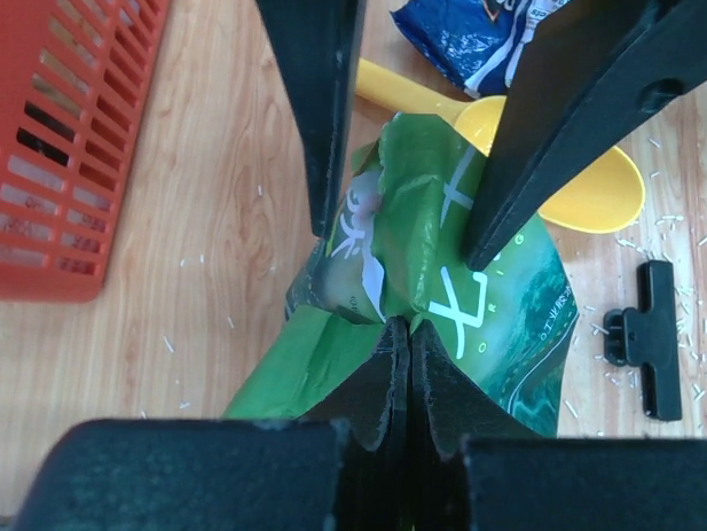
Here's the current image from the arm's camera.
- How far away does the spot at pixel (201, 349) sit from the point where this was shot? [centimeters] Answer in JSON.
- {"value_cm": 34.2}
- Between the spot at pixel (112, 95) and the spot at pixel (513, 393), which is nearer the lens? Answer in JSON.
- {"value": "spot at pixel (513, 393)"}
- What is the distance between the camera and the spot at pixel (182, 215)? [centimeters] Answer in JSON.
- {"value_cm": 36.4}
